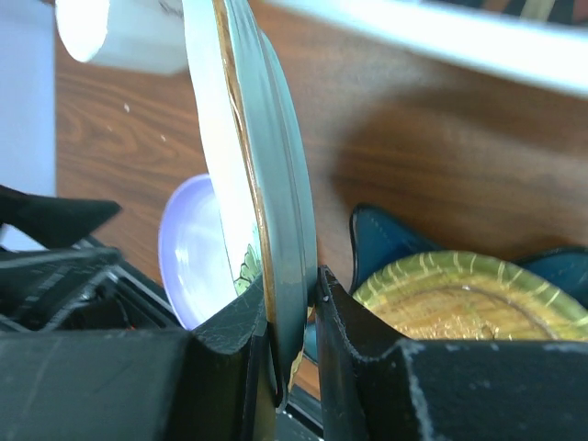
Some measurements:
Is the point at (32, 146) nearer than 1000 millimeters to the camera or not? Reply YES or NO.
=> YES
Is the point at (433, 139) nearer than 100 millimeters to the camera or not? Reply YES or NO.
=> NO
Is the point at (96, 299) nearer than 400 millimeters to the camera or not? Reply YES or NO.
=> NO
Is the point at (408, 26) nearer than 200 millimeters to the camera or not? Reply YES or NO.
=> YES
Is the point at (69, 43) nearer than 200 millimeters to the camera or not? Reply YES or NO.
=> NO
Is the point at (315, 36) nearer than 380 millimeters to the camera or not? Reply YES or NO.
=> YES
